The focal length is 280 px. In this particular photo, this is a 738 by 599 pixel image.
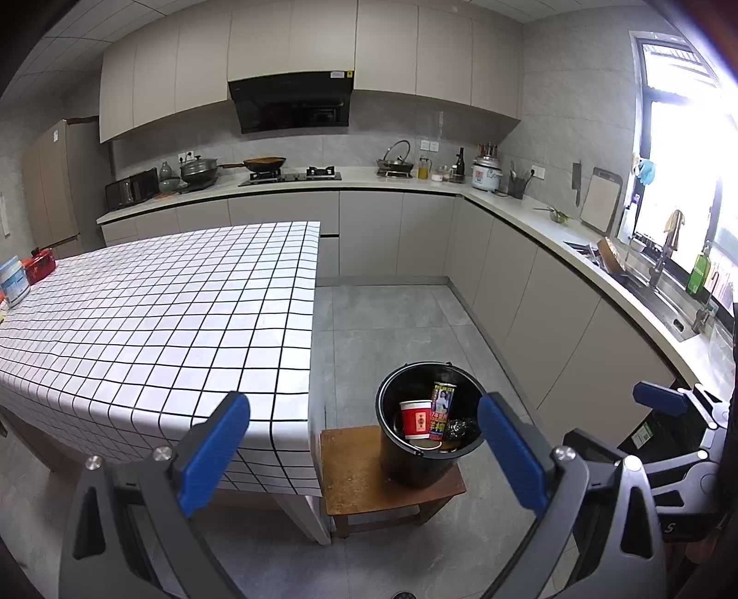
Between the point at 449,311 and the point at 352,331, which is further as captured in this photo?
the point at 449,311

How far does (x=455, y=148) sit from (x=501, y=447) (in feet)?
8.527

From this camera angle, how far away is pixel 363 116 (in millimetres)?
1860

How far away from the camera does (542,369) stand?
111.0 centimetres

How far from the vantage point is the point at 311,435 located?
0.289m

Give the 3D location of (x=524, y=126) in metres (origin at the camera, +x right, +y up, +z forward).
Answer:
(1.286, 1.487, 1.573)

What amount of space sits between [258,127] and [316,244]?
6.087 feet

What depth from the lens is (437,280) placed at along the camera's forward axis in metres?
2.204

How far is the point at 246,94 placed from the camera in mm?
1427

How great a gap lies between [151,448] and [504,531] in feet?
3.855

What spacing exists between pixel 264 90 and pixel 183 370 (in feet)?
6.710

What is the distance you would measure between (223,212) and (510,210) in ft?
5.957

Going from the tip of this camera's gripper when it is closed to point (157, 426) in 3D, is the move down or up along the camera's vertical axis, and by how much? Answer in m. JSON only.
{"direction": "down", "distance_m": 0.089}

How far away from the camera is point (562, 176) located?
1.353 meters

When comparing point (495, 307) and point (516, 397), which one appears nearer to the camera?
point (516, 397)

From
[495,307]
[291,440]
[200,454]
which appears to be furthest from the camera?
[495,307]

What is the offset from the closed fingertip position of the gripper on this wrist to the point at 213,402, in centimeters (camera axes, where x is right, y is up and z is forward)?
(-16.3, -6.2, 14.1)

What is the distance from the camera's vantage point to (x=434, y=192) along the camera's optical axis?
178.4 cm

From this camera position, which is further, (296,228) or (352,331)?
(352,331)

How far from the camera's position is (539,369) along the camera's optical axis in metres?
1.132

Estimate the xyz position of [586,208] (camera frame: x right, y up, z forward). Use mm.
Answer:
(1342, 632, 1196)

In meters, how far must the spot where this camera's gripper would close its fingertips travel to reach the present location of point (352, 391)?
1.273

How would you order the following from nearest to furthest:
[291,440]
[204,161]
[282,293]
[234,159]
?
[291,440], [282,293], [204,161], [234,159]

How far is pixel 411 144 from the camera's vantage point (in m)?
2.032

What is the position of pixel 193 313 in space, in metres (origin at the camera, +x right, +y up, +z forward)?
(-0.274, 0.003, 0.405)

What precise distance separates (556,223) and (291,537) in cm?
198.3

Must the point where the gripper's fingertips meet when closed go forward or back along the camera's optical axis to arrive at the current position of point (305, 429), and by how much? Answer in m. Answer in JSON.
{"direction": "forward", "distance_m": 0.127}
